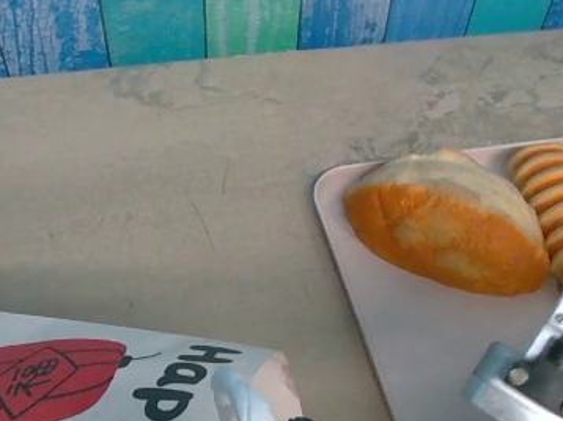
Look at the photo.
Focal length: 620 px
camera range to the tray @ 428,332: 41.1 centimeters
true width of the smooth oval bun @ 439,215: 8.6 centimeters
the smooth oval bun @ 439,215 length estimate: 14.3 centimeters
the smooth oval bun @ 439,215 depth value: 40.9 centimeters
